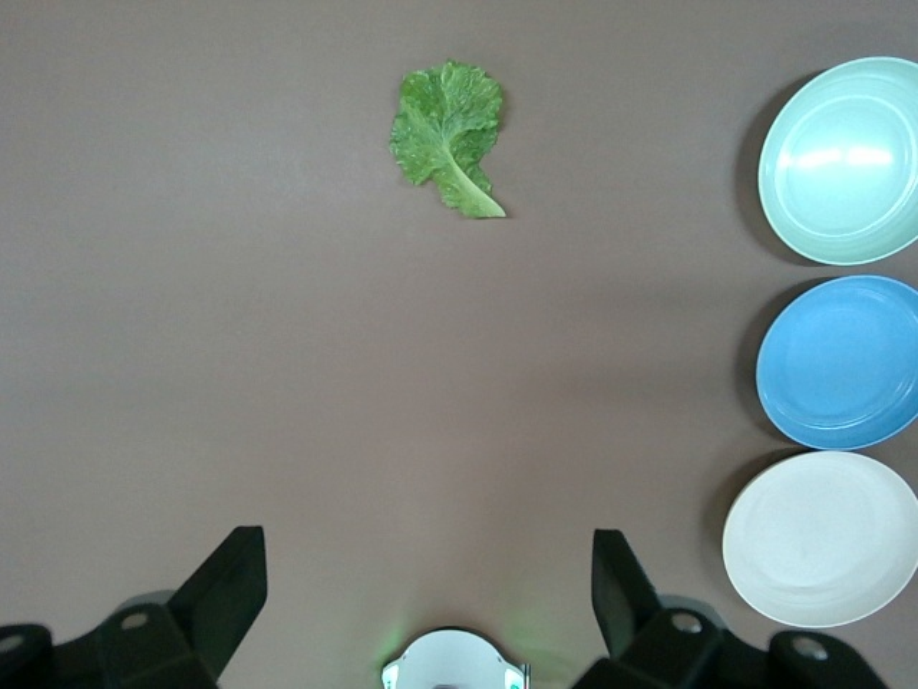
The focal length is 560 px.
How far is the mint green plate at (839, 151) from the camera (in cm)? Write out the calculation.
True size ≈ 19.4 cm
Edge pixels: (838, 66), (838, 264)
Size in pixels = 264 - 66 = 198 px
Distance from the camera = focal length * true size / size in pixels = 560 * 19.4 / 198 = 54.9 cm
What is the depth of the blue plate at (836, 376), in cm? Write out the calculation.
True size ≈ 19.6 cm
Edge pixels: (836, 279), (836, 448)
Size in pixels = 448 - 279 = 169 px
Distance from the camera = focal length * true size / size in pixels = 560 * 19.6 / 169 = 64.9 cm
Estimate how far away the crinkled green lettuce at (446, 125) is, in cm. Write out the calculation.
True size ≈ 14.1 cm
Edge pixels: (444, 65), (449, 206)
Size in pixels = sqrt((449 - 444)^2 + (206 - 65)^2) = 141 px
Distance from the camera = focal length * true size / size in pixels = 560 * 14.1 / 141 = 56.0 cm
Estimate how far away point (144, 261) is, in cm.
63.7
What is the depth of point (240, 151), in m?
0.603
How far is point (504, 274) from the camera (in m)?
0.622
